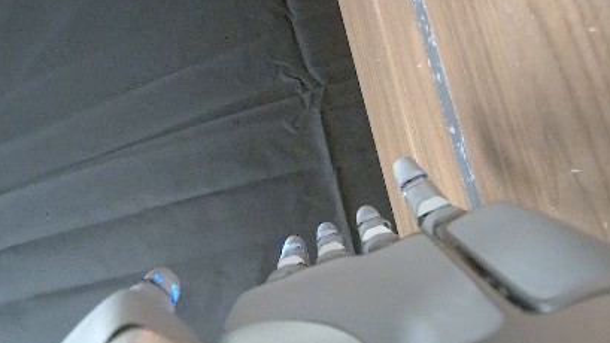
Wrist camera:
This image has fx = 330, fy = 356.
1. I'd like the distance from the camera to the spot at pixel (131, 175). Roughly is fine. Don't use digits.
Fifty-one centimetres.
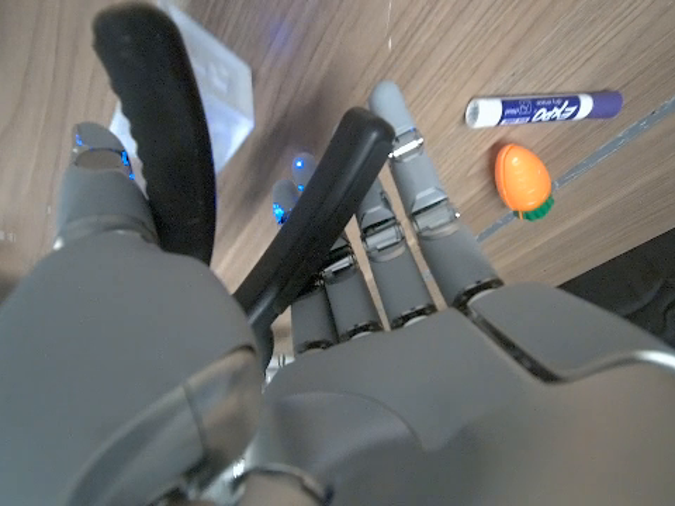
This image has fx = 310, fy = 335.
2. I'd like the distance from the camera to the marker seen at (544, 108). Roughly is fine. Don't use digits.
Twenty-four centimetres.
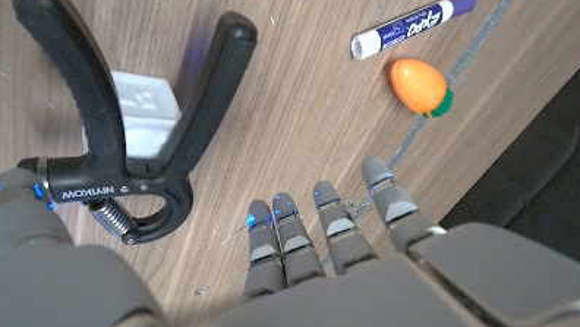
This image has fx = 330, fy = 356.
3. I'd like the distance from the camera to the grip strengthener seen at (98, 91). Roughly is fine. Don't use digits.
Fifteen centimetres.
